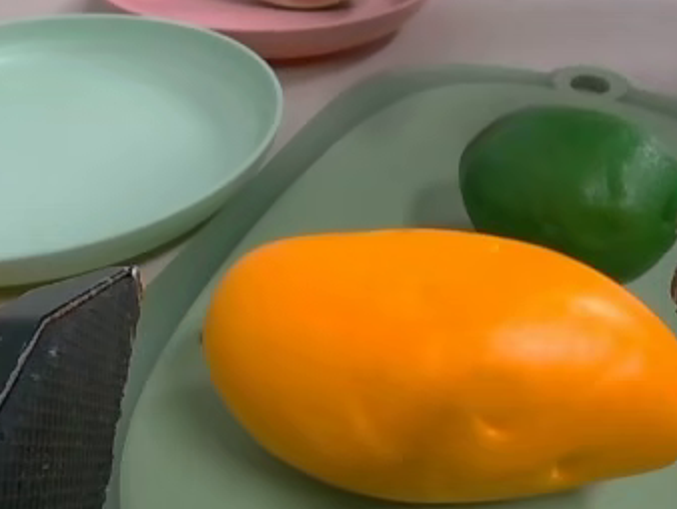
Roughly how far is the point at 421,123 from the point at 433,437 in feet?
0.647

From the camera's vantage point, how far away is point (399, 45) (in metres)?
0.403

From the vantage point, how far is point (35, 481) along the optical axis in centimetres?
7.0

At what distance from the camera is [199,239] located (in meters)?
0.266

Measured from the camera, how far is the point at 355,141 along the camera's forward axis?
31.7 centimetres

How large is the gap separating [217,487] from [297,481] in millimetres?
19

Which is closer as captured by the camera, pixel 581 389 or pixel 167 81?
pixel 581 389

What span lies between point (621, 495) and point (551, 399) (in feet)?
0.162

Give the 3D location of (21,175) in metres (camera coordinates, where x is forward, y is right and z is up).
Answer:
(0.303, -0.122, 0.031)

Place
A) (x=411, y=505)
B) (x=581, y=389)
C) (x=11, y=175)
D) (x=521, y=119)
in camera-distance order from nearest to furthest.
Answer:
(x=581, y=389)
(x=411, y=505)
(x=521, y=119)
(x=11, y=175)

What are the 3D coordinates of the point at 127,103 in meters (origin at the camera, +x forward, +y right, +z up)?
(0.346, -0.093, 0.067)

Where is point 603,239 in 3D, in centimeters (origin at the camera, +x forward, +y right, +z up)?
(21.9, 7.4, 0.4)

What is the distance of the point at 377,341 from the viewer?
0.156 m

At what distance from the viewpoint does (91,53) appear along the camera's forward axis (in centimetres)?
37.6

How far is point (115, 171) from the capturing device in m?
0.303

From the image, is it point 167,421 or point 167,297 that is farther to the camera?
point 167,297

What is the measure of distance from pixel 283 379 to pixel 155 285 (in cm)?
9.9

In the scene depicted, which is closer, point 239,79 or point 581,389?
point 581,389

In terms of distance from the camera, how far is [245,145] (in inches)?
12.11

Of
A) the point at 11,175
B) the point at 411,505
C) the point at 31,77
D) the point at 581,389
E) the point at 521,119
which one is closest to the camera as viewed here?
the point at 581,389

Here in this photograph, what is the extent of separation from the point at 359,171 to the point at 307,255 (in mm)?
128

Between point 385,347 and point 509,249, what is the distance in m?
0.045

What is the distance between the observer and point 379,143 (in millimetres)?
315
